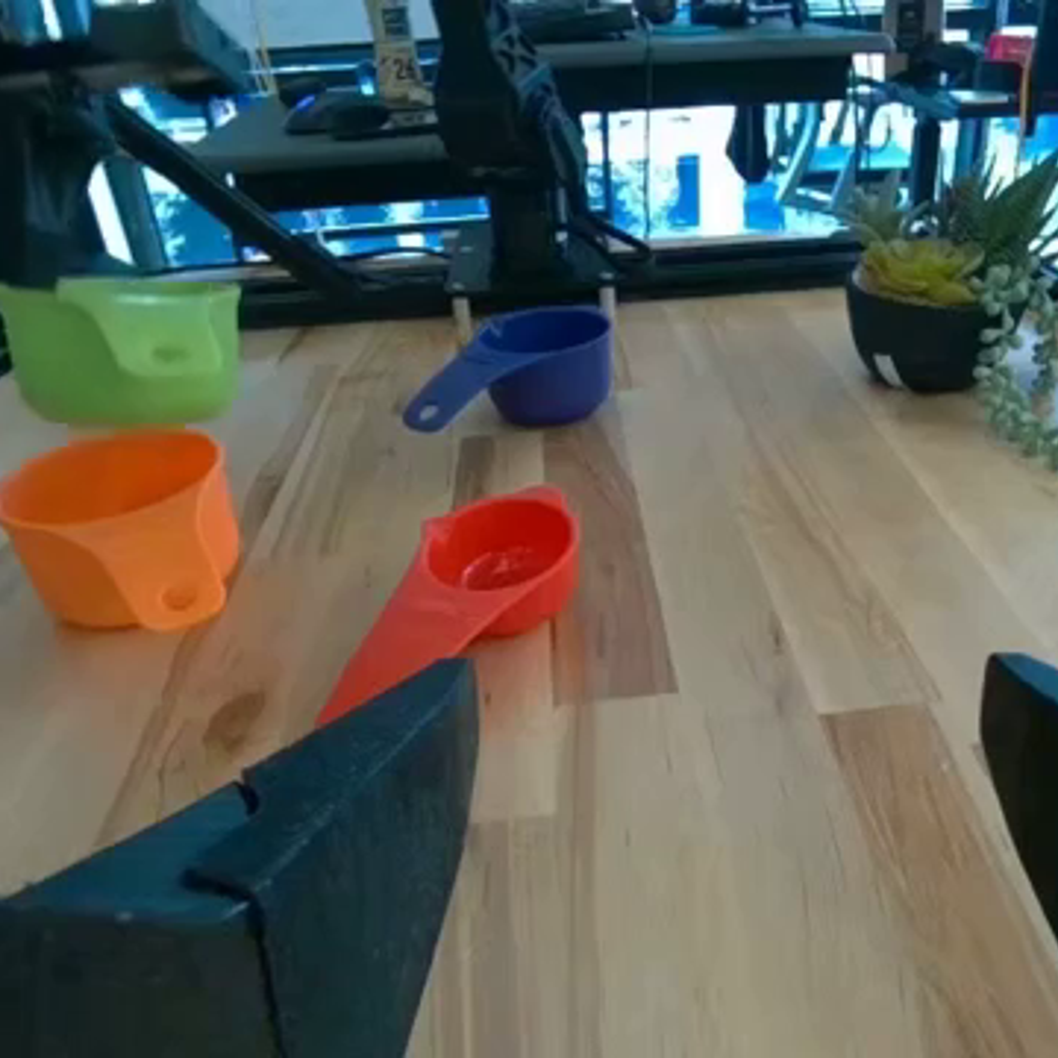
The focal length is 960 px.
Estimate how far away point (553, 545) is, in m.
0.374
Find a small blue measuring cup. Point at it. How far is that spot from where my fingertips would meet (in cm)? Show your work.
Where the fingertips would meet: at (742, 695), depth ≈ 10.9 cm
Small blue measuring cup: at (536, 357), depth ≈ 49.8 cm
Ahead = object depth - fingertip depth = 49.8 - 10.9 = 38.9 cm
Right of the fingertips ≈ -6.9 cm
Down from the fingertips ≈ -11.0 cm
Straight-line distance = sqrt(ahead^2 + right^2 + down^2) = sqrt(38.9^2 + (-6.9)^2 + (-11.0)^2) = 41.0 cm
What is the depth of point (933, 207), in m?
0.552
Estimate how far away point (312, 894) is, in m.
0.066
